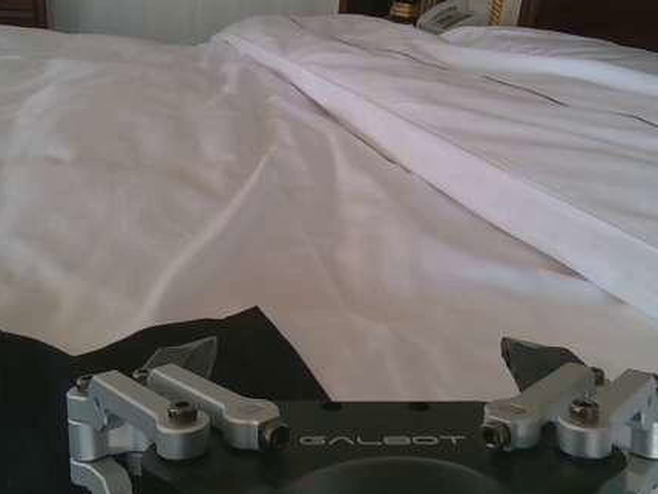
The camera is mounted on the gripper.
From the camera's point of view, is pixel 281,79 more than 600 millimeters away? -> Yes
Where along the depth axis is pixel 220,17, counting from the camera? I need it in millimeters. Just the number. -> 3153
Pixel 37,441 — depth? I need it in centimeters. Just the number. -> 26.6
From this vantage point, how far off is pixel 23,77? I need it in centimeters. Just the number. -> 81.7
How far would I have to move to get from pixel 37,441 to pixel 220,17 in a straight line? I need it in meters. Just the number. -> 3.207
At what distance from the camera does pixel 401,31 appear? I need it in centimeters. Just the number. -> 118.8
